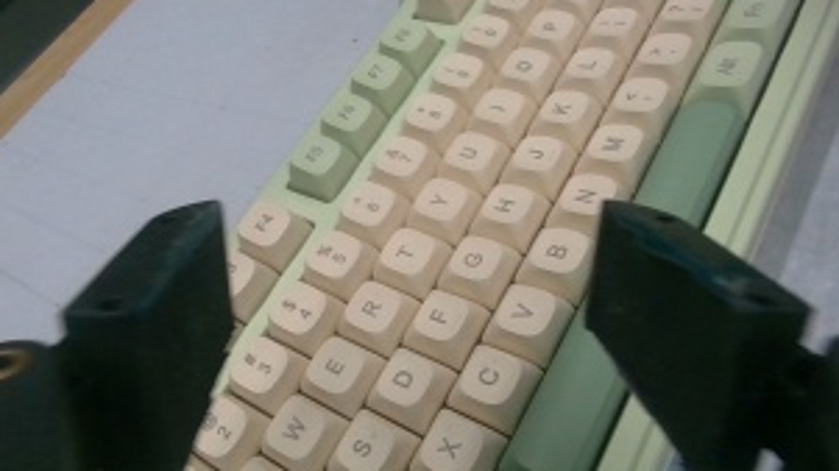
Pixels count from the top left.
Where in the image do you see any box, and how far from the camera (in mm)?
No box in view, so I can't say.
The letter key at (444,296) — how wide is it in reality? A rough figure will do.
16 mm
